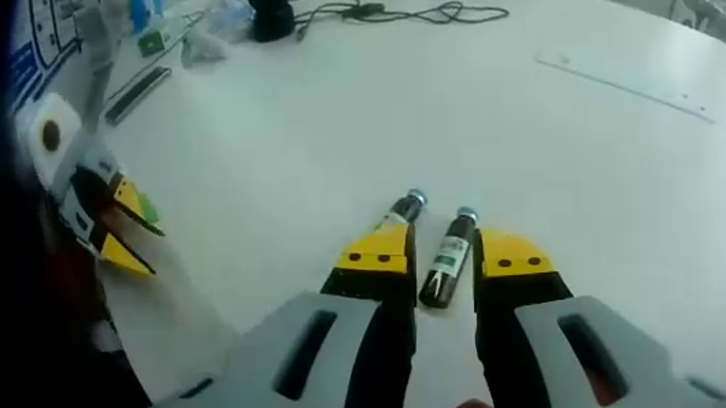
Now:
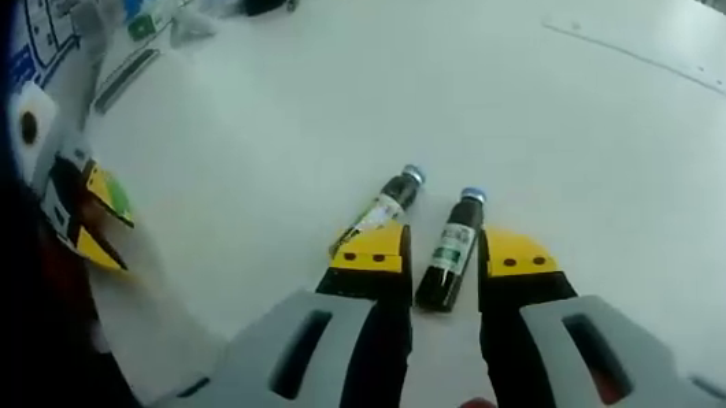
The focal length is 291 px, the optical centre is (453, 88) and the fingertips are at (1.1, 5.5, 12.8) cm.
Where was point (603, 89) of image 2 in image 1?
[588, 120]
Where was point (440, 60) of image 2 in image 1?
[439, 94]
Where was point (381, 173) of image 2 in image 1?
[385, 195]
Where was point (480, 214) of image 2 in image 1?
[472, 229]
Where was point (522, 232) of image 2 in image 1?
[517, 233]
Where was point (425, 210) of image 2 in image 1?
[427, 225]
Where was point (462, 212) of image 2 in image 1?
[458, 227]
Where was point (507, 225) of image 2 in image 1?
[502, 227]
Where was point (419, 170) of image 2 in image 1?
[422, 193]
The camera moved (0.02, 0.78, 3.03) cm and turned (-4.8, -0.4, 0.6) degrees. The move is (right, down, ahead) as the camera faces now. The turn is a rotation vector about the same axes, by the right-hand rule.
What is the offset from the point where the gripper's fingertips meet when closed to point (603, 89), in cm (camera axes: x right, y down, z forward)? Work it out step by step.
Same point in image 1: (588, 120)
Lens distortion: too large to triangulate
Depth: about 25.2 cm
Right of the camera: about 14.3 cm
Down from the camera: about 0.1 cm
Offset = (right, down, depth) - fingertips = (14.3, 0.1, 25.2) - (1.1, 5.5, 12.8) = (13.2, -5.4, 12.4) cm
Between the fingers? no
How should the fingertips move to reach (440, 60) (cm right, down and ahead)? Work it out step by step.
Same point in image 1: (439, 94)
Lens distortion: too large to triangulate
Depth: about 28.3 cm
Right of the camera = (x - centre x) * depth / focal length = (440 - 453) * 28.3 / 291 = -1.3 cm
Down from the camera = (y - centre y) * depth / focal length = (60 - 88) * 28.3 / 291 = -2.7 cm
Offset = (right, down, depth) - fingertips = (-1.3, -2.7, 28.3) - (1.1, 5.5, 12.8) = (-2.4, -8.2, 15.5) cm
Between the fingers? no
